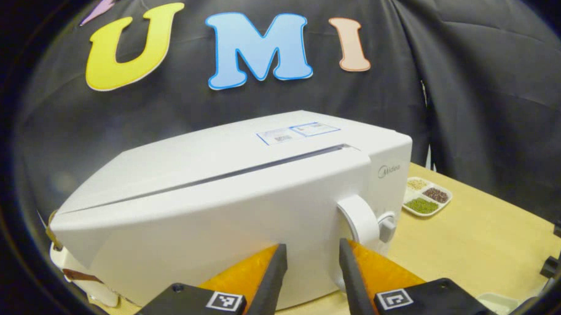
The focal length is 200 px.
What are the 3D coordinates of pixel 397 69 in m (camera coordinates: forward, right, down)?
(0.734, 0.544, -0.493)

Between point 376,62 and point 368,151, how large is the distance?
82.2 cm

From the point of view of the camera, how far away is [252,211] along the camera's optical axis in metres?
0.13

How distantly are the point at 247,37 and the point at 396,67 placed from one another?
0.70 m

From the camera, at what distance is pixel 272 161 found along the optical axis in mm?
158

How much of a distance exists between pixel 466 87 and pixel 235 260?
1.09 m

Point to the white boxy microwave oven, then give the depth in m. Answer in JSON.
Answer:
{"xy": [235, 206], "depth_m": 0.125}

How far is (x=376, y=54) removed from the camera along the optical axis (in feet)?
2.33

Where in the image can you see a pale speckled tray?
[497, 302]

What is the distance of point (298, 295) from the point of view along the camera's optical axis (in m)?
0.19

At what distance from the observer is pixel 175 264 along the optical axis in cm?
12.3

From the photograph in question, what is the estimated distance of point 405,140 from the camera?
16.9 centimetres

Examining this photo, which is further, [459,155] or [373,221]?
[459,155]

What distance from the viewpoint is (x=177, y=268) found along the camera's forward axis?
0.408 ft

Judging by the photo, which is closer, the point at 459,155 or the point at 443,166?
the point at 459,155

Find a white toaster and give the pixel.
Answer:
[77, 274]

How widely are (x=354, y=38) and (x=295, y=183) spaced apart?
86.9 cm

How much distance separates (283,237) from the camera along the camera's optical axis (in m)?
0.14

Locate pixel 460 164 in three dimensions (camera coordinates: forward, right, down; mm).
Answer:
(646, 857, 36)

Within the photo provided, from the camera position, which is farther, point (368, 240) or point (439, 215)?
point (439, 215)
